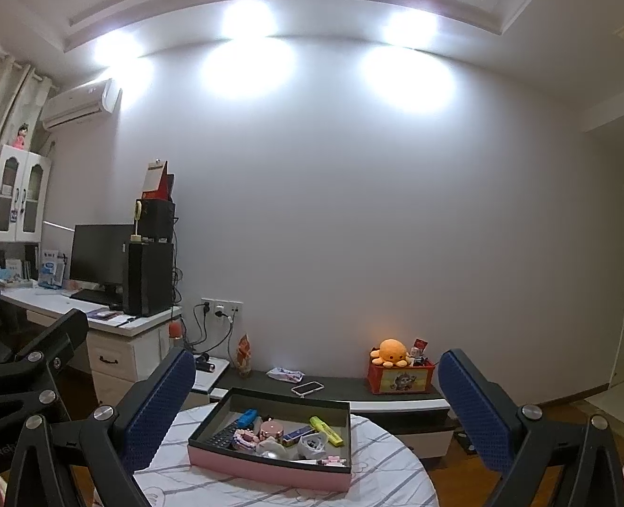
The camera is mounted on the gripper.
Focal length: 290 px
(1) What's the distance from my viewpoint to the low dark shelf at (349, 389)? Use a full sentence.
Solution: From the viewpoint of this photo, the low dark shelf at (349, 389) is 1.380 m away.
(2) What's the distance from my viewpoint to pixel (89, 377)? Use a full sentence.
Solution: From the viewpoint of this photo, pixel (89, 377) is 1.601 m away.
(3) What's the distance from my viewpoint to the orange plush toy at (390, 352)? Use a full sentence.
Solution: From the viewpoint of this photo, the orange plush toy at (390, 352) is 1.352 m away.
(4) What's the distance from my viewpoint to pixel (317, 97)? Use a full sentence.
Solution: From the viewpoint of this photo, pixel (317, 97) is 1.579 m away.
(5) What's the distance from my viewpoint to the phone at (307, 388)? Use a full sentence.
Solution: From the viewpoint of this photo, the phone at (307, 388) is 1.370 m away.
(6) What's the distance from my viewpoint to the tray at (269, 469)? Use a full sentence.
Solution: From the viewpoint of this photo, the tray at (269, 469) is 0.367 m away.
